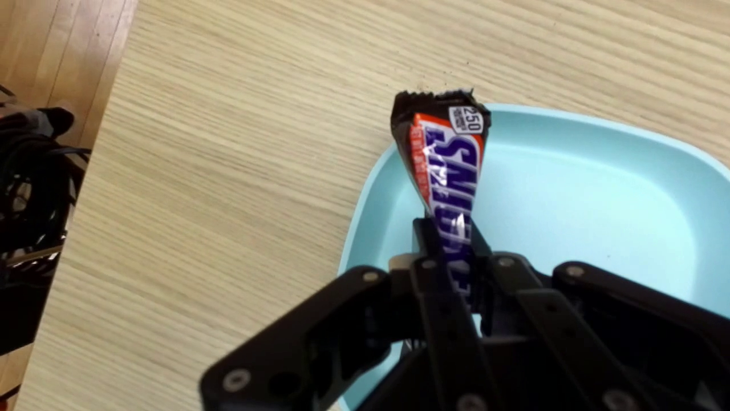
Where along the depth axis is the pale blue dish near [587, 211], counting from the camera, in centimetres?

21 centimetres, roughly.

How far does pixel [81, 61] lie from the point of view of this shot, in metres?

That's 1.08 metres.

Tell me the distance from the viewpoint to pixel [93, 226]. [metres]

Its depth is about 0.25 metres.

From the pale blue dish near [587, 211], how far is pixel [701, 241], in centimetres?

About 5 centimetres.

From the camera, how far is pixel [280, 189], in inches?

That's 9 inches.

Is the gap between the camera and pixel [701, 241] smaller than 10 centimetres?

Nope.

